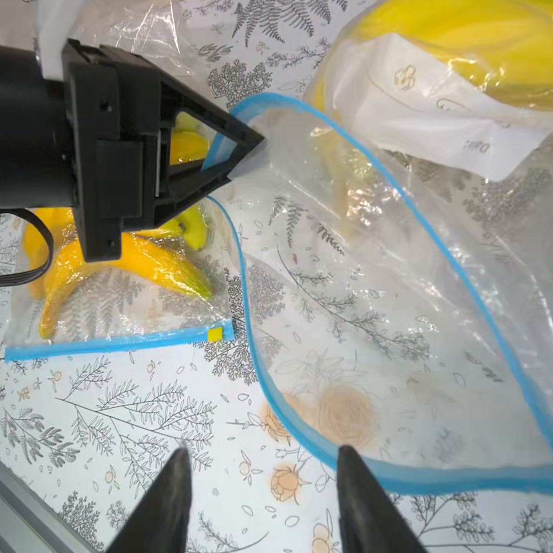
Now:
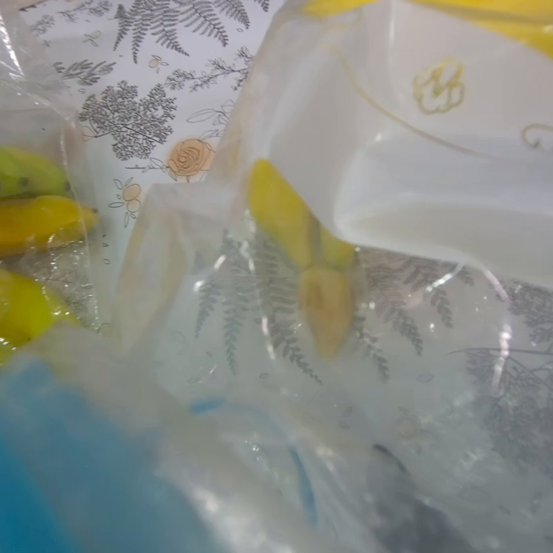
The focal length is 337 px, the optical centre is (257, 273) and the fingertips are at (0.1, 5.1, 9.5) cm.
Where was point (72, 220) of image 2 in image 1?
[201, 147]
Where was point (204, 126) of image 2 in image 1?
[289, 93]
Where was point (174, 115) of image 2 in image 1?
[270, 85]
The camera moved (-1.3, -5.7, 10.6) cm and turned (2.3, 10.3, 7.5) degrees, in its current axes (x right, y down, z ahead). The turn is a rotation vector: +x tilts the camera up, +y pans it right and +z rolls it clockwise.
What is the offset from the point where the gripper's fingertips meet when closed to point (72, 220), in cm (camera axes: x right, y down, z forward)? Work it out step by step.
Same point in image 1: (201, 147)
Lens distortion: small, but non-square pixels can throw off triangulation
Depth by eye: about 20.3 cm
Right of the camera: about -11.2 cm
Down from the camera: about -3.0 cm
Offset = (right, down, depth) - fingertips = (-11.2, -3.0, 20.3) - (0.1, 5.1, 9.5) = (-11.3, -8.1, 10.8) cm
Between the fingers? no
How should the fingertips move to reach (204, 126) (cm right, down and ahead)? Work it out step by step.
Same point in image 1: (289, 93)
Lens distortion: small, but non-square pixels can throw off triangulation
Depth by eye: about 22.5 cm
Right of the camera: about -3.6 cm
Down from the camera: about -9.2 cm
Offset = (right, down, depth) - fingertips = (-3.6, -9.2, 22.5) - (0.1, 5.1, 9.5) = (-3.7, -14.3, 13.0) cm
Between the fingers? no
